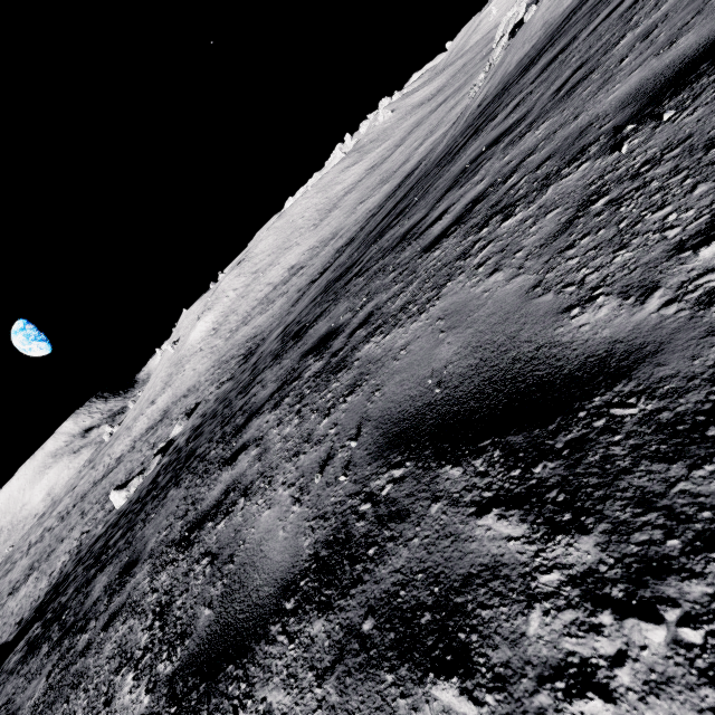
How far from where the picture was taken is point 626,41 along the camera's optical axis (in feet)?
11.8

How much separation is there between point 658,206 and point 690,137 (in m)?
0.48

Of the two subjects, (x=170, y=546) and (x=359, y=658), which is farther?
(x=170, y=546)

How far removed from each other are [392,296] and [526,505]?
10.1ft

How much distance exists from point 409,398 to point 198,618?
1865 mm

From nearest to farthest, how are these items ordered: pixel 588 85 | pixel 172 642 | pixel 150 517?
pixel 172 642
pixel 588 85
pixel 150 517

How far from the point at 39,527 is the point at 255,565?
360ft

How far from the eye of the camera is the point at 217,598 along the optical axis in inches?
85.2

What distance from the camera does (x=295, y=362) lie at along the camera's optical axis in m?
5.97

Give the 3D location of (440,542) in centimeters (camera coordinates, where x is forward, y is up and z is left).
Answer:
(116, -60, -27)

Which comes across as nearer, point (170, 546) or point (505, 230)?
point (505, 230)

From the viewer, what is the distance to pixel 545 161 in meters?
2.99

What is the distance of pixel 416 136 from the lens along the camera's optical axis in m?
49.6

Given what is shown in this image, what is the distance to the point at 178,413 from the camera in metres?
39.4

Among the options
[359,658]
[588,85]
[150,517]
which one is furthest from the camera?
[150,517]

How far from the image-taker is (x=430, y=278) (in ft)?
10.7

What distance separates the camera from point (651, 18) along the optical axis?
3.44 meters

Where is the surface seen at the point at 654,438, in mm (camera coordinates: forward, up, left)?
(879, -199, -730)

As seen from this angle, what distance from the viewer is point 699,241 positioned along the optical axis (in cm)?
118

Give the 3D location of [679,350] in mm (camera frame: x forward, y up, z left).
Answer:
(981, 20, -885)

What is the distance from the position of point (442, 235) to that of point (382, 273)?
145 centimetres

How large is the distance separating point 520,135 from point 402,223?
3231 mm

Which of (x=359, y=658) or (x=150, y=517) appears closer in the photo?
(x=359, y=658)
